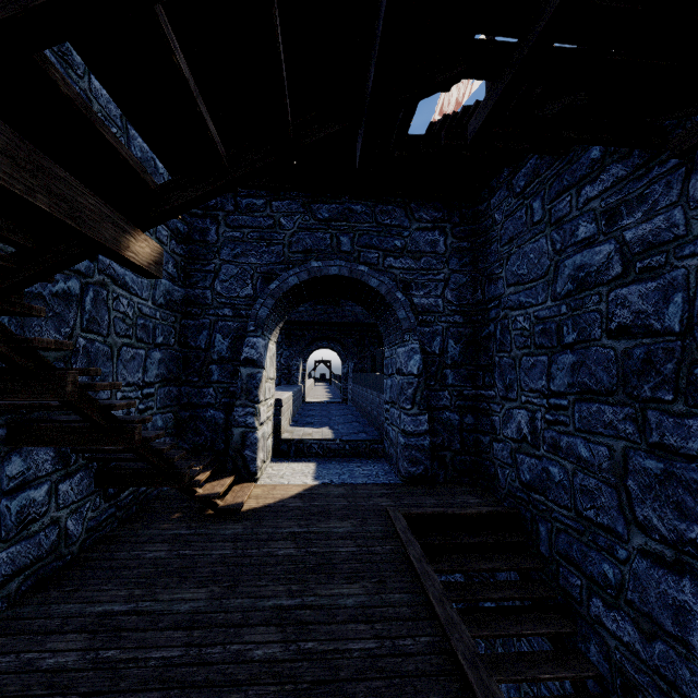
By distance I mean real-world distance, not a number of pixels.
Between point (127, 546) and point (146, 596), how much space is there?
1.19 meters

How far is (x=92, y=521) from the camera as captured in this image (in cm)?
429

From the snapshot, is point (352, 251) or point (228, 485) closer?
point (228, 485)

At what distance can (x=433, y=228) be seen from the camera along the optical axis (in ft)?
24.1

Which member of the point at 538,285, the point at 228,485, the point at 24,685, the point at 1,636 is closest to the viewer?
the point at 24,685

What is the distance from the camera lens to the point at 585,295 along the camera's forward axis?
4.34 metres

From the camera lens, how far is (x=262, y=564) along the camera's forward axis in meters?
3.91

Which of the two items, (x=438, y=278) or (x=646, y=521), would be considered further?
(x=438, y=278)

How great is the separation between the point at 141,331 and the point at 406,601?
5.01 m

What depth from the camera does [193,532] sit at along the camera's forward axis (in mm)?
4625

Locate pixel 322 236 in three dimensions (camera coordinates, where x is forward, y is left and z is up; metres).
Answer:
(7.14, 0.55, 2.31)

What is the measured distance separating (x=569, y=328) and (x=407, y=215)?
161 inches

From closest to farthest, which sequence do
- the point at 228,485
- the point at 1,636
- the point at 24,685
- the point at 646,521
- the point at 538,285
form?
the point at 24,685, the point at 1,636, the point at 646,521, the point at 538,285, the point at 228,485

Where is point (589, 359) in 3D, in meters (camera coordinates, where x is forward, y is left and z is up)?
(4.24, -2.92, -0.13)

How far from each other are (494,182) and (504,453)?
16.7 ft

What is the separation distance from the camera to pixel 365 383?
12969 millimetres

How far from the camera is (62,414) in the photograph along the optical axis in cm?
376

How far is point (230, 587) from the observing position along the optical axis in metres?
3.47

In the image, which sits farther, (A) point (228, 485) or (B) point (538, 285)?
(A) point (228, 485)

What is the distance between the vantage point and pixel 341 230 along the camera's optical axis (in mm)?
7180

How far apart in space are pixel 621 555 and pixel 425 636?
2447mm

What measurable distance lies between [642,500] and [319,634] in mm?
3362

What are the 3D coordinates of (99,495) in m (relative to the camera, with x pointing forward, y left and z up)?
(4.42, 3.16, -1.86)
